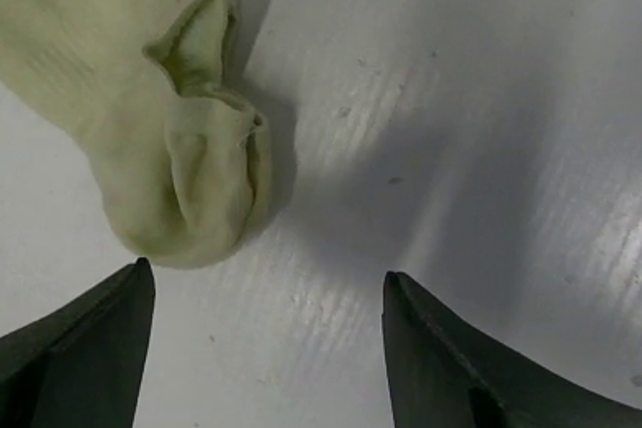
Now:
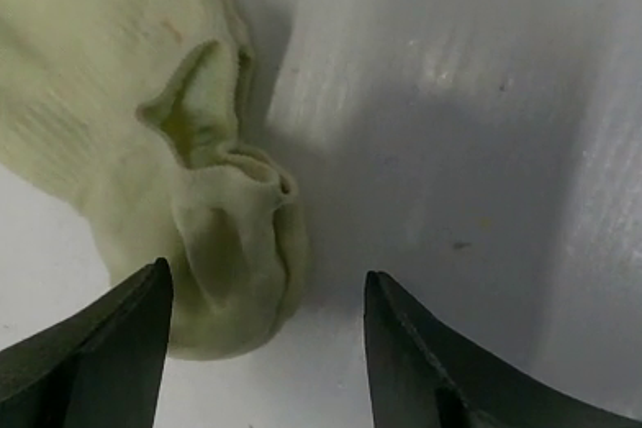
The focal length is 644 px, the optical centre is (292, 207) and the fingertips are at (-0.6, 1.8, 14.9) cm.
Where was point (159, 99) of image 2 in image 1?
[162, 40]
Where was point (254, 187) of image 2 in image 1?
[234, 116]
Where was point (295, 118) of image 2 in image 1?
[269, 70]
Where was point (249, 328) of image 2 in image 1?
[218, 240]
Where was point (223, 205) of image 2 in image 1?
[206, 131]
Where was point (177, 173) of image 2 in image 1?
[172, 101]
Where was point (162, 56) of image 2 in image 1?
[164, 11]
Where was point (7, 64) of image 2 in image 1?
[27, 11]
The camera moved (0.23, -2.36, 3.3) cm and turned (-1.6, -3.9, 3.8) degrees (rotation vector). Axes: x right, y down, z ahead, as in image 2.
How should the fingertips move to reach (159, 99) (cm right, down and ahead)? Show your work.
Same point in image 1: (162, 40)
Lens distortion: small
Without the rotation = (162, 40) rotated by (1.6, 3.9, -3.8) degrees = (195, 30)
Shift in y = 30 − 99 = -69 px
Pixels from centre = 30 − 207 = -177 px
Depth = (focal length × move down − pixels from centre × move ahead) / shift = (644 × (-2.36) − (-177) × 3.3) / (-69) = (-1519.84 − (-584.1)) / (-69) = -935.74 / (-69) = 13.6 cm
Right of the camera = (x − centre x) × depth / focal length = (159 − 292) × 13.6 / 644 = -2.8 cm
Down from the camera = (y − centre y) × depth / focal length = (99 − 207) × 13.6 / 644 = -2.3 cm
From the fingertips = (right, down, depth) − fingertips = (-2.8, -2.3, 13.6) − (-0.6, 1.8, 14.9) = (-2.2, -4.1, -1.3) cm
Between the fingers? no
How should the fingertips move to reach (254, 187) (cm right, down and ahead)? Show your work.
Same point in image 1: (234, 116)
Lens distortion: small
Without the rotation = (234, 116) rotated by (1.6, 3.9, -3.8) degrees = (271, 101)
Shift in y = 101 − 187 = -86 px
Pixels from centre = 101 − 207 = -106 px
Depth = (focal length × move down − pixels from centre × move ahead) / shift = (644 × (-2.36) − (-106) × 3.3) / (-86) = (-1519.84 − (-349.8)) / (-86) = -1170.04 / (-86) = 13.6 cm
Right of the camera = (x − centre x) × depth / focal length = (254 − 292) × 13.6 / 644 = -0.8 cm
Down from the camera = (y − centre y) × depth / focal length = (187 − 207) × 13.6 / 644 = -0.4 cm
From the fingertips = (right, down, depth) − fingertips = (-0.8, -0.4, 13.6) − (-0.6, 1.8, 14.9) = (-0.2, -2.2, -1.3) cm
Between the fingers? no
